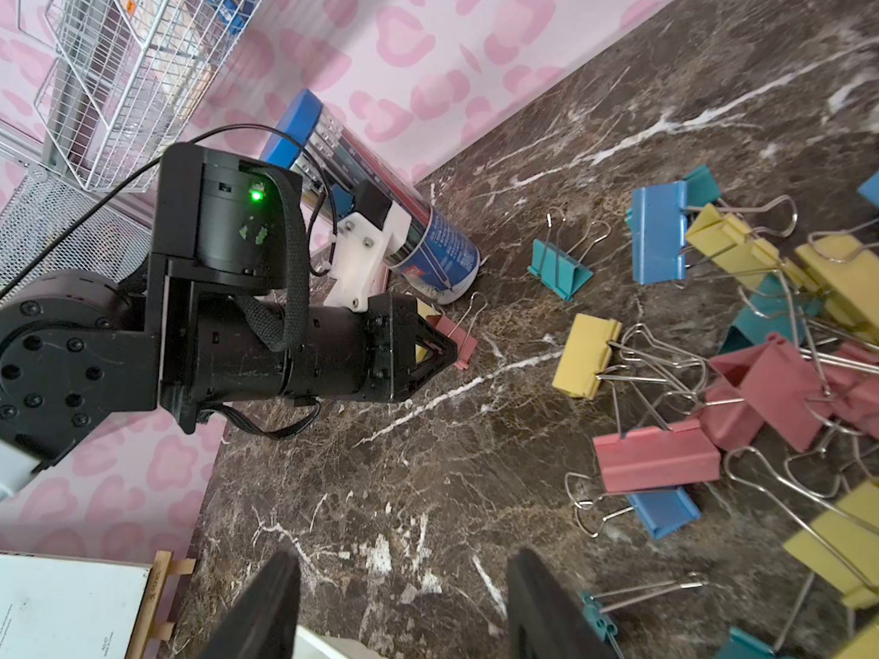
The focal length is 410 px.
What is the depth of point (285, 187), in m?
0.199
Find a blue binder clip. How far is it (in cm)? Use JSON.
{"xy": [659, 221], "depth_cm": 23.1}
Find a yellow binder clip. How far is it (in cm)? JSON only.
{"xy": [875, 654], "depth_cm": 14.4}
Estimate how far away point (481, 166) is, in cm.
46.2
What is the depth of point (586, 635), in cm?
6.8
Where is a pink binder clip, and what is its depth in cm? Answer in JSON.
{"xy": [773, 376], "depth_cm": 16.8}
